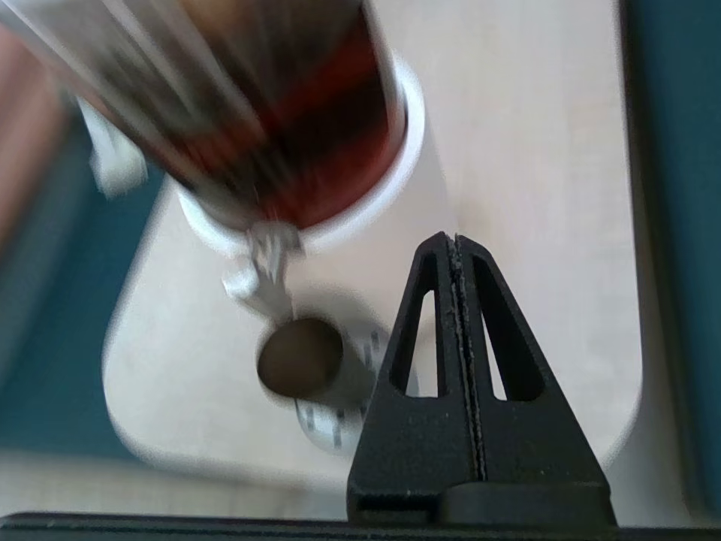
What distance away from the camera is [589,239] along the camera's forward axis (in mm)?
500

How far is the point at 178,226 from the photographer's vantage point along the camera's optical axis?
72.4 cm

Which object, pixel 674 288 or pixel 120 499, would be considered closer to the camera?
pixel 674 288

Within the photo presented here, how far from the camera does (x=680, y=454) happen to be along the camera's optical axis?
0.633m

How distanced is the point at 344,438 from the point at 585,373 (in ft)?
0.790

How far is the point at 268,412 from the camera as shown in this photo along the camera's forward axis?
54.7 centimetres

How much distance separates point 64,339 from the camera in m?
1.180

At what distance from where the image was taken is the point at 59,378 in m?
1.136

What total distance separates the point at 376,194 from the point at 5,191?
1136 millimetres

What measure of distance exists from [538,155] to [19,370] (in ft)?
4.017

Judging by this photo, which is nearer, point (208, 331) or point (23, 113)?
point (208, 331)

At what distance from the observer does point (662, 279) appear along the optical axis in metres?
0.725

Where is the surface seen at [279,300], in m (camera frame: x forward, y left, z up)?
(0.353, 0.058, -0.022)

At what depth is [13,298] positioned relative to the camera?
118.4 centimetres

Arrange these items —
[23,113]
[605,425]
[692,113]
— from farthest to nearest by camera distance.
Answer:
[23,113]
[692,113]
[605,425]

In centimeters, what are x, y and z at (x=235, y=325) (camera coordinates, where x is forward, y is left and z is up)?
(61.4, 15.3, -6.8)

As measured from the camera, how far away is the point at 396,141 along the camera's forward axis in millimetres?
338

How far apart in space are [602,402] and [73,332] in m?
1.165

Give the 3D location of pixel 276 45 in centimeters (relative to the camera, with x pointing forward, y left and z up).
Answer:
(23.2, 3.9, 10.6)

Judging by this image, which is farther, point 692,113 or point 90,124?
point 90,124

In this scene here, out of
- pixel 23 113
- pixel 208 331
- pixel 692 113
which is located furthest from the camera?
pixel 23 113

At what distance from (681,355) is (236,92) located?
73.9 cm

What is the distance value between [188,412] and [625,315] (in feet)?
1.643
